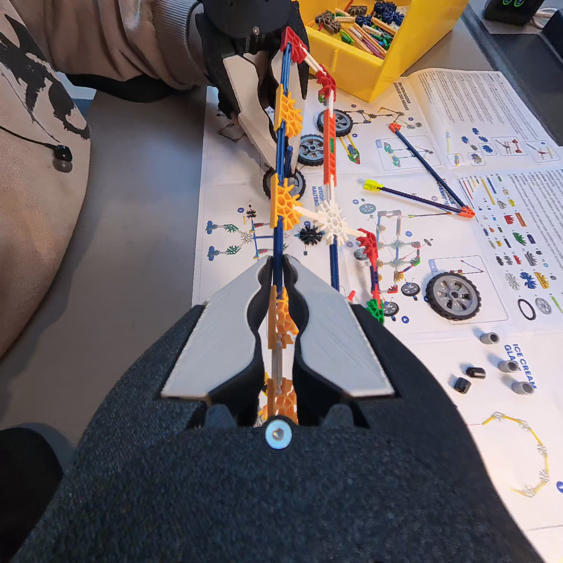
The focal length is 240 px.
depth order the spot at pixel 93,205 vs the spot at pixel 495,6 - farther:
the spot at pixel 495,6
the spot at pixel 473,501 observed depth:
4.5 centimetres
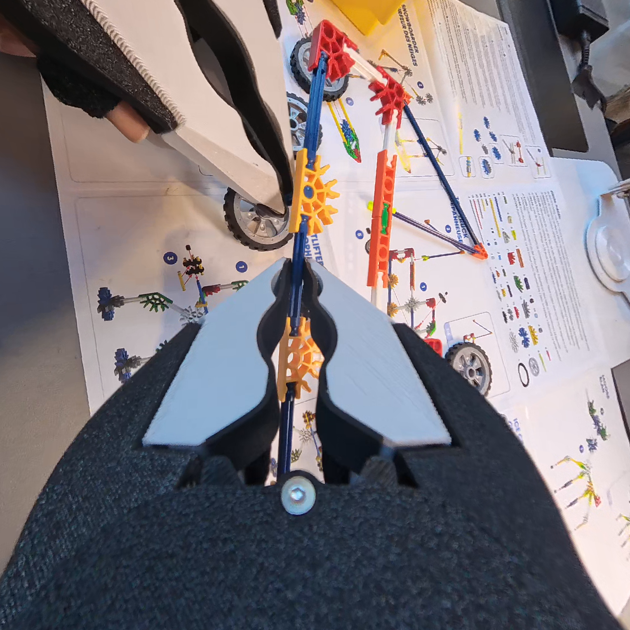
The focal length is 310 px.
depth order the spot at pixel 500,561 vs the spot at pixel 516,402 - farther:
the spot at pixel 516,402
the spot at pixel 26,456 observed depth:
13.1 centimetres
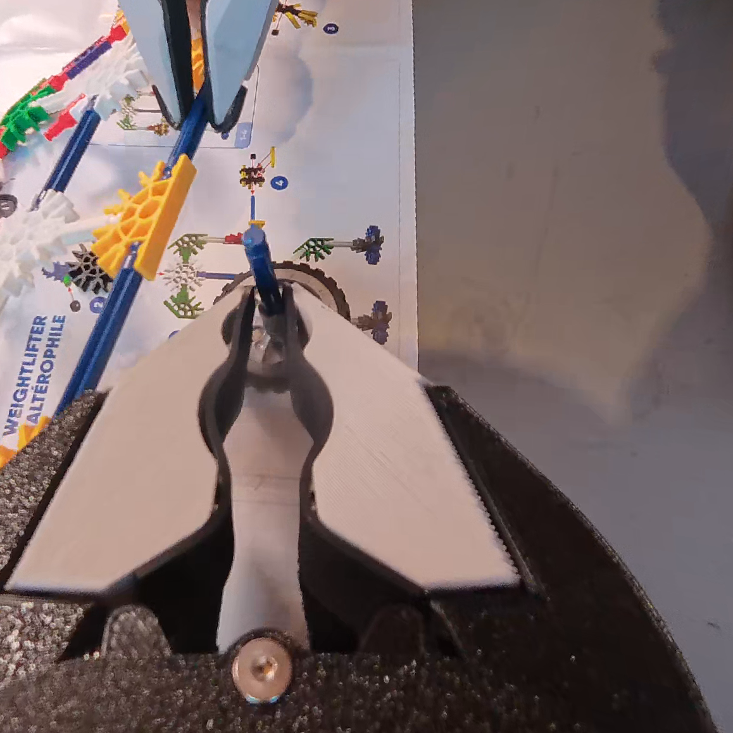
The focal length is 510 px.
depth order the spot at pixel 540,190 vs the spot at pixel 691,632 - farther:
the spot at pixel 540,190
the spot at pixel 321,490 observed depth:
7.7 centimetres
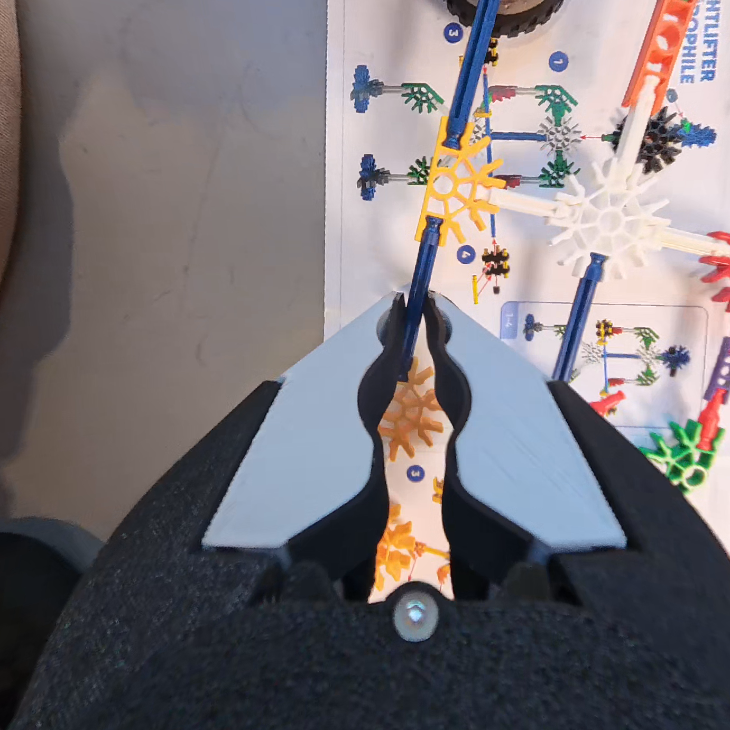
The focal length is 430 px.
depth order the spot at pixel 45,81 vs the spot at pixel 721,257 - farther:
the spot at pixel 45,81
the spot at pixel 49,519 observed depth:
19.3 centimetres
